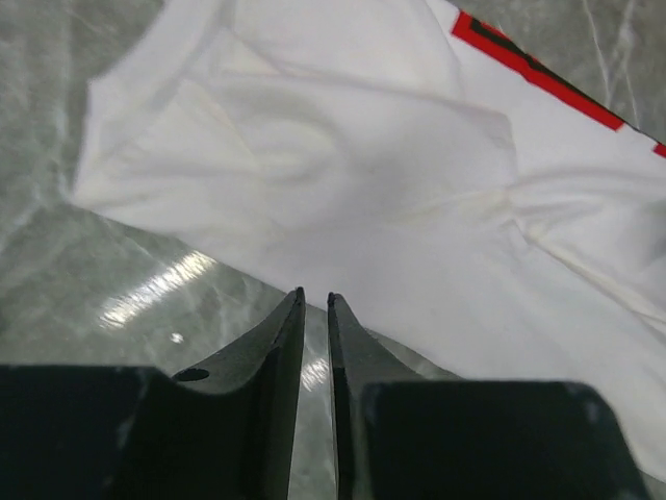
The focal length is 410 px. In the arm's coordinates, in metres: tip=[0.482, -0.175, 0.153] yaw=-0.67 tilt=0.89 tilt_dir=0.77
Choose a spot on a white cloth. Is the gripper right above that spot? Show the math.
White cloth: pixel (331, 146)
Going straight down, the gripper lands at: (292, 276)
Gap right in the image ≈ 0.026 m
Gap up in the image ≈ 0.092 m
Image right, in the arm's axes = (cos(yaw), sin(yaw)) = (cos(-0.67), sin(-0.67)) = (0.784, -0.621)
Image up, in the arm's axes = (-sin(yaw), cos(yaw)) = (0.621, 0.784)
Move = gap right × image right + gap up × image up = 0.026 × (0.784, -0.621) + 0.092 × (0.621, 0.784) = (0.078, 0.056) m
Target = tip + move = (0.482, -0.175) + (0.078, 0.056) = (0.560, -0.119) m
Length of the move = √(0.078² + 0.056²) = 0.096 m
Lined up (within 0.02 m)? 0.096 ≥ 0.02, so no
